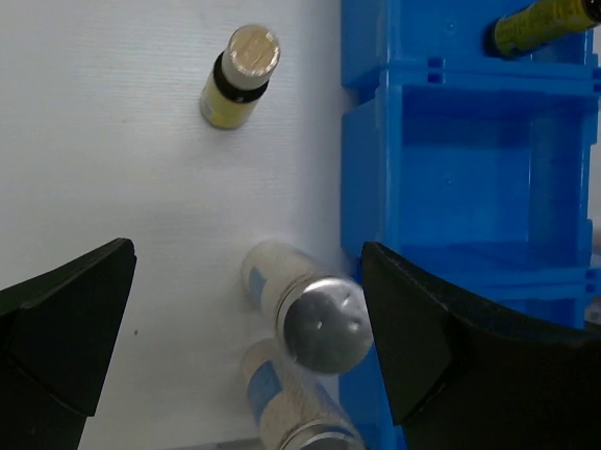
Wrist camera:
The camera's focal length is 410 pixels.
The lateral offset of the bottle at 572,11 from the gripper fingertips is 0.25 m to the right.
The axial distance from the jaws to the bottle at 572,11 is 0.23 m.
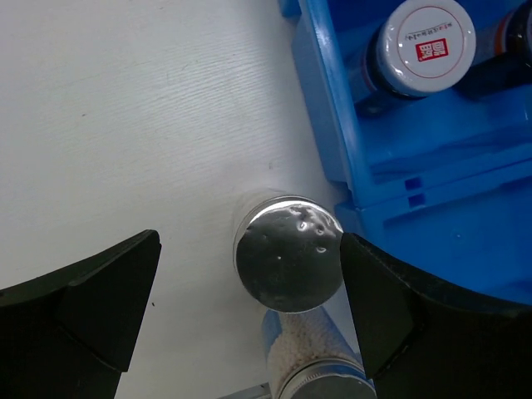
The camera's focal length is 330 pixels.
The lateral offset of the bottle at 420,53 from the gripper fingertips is 0.11 m to the right.
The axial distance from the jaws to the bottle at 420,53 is 0.12 m.
